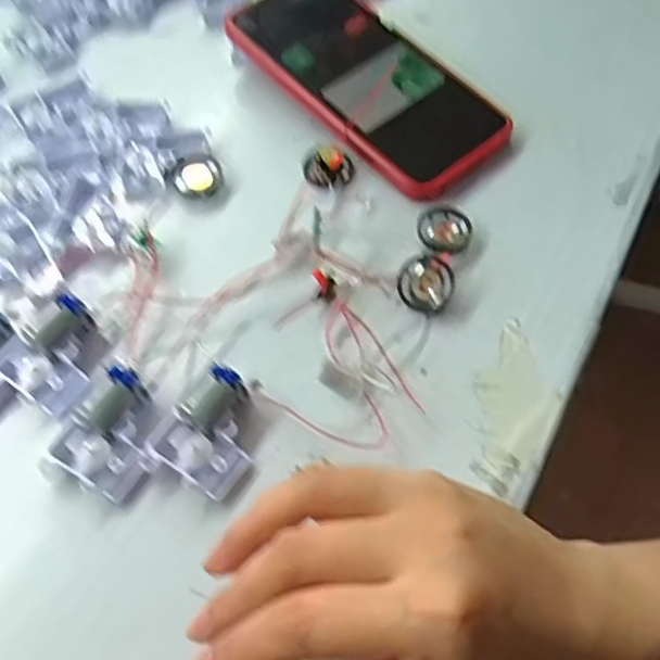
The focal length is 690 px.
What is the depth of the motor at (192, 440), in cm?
28.1
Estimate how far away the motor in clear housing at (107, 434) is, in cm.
28.0
